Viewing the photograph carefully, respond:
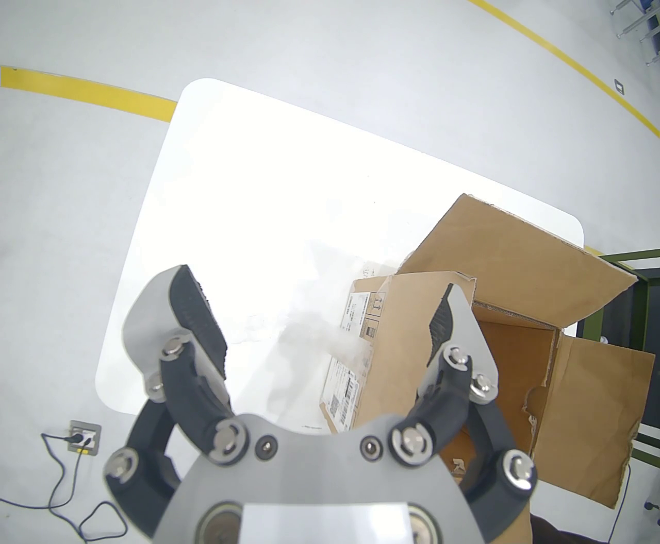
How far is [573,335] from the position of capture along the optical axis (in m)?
0.58

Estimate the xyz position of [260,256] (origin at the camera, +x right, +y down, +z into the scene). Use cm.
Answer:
(-10.6, -3.1, 43.4)

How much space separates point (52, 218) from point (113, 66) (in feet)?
2.25

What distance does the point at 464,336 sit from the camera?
95 mm

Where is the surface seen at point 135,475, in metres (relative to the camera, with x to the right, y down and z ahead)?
(-0.050, 0.055, 0.062)

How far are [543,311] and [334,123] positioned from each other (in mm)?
478

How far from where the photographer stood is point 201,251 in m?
0.41

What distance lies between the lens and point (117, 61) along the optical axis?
947 millimetres

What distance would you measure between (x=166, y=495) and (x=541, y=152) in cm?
211.2

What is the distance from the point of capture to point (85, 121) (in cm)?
91.2

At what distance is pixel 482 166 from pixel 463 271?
4.491 feet

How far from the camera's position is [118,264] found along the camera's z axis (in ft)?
3.00

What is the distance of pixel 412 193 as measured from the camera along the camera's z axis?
1.660 ft

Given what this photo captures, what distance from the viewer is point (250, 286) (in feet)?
1.40

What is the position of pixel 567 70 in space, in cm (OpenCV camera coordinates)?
(180.6, -149.2, 156.1)

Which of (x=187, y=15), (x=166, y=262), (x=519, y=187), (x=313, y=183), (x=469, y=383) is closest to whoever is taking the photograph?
(x=469, y=383)

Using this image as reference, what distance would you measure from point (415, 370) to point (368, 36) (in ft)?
5.46

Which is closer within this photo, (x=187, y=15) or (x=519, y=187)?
(x=187, y=15)

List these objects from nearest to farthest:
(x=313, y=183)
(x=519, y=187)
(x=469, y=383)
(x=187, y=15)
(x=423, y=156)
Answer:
(x=469, y=383), (x=313, y=183), (x=423, y=156), (x=187, y=15), (x=519, y=187)

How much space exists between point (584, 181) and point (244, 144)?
2.21 metres

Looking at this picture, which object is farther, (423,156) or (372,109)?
(372,109)

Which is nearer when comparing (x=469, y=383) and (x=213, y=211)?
(x=469, y=383)

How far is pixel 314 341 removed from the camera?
1.462 feet
